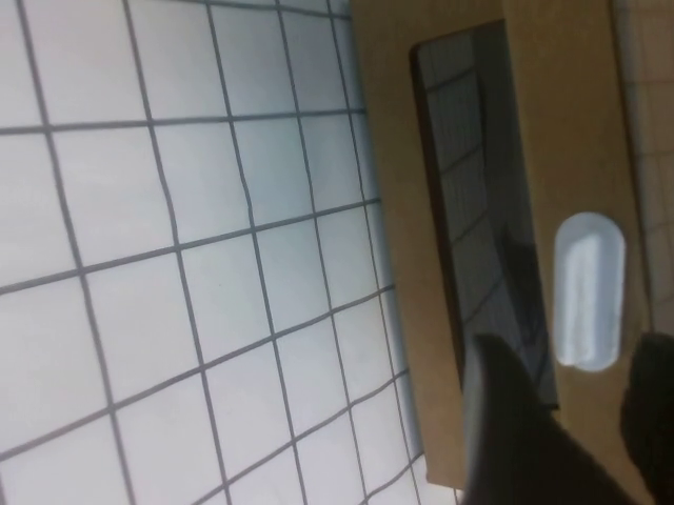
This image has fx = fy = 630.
The camera depth at pixel (442, 229) is 31.6 centimeters.
The camera depth at pixel (285, 456) is 27.7 centimeters.
The camera depth at pixel (506, 278) is 30.6 centimeters.
The camera depth at pixel (93, 460) is 21.2 centimeters.
The camera depth at pixel (237, 137) is 27.0 centimeters.
The camera depth at pixel (323, 229) is 30.6 centimeters.
The camera sees pixel (437, 325) at a depth of 32.6 centimeters.
In the real scene, pixel (93, 460) and pixel (506, 278) are separated by 19.7 centimeters, point to point.
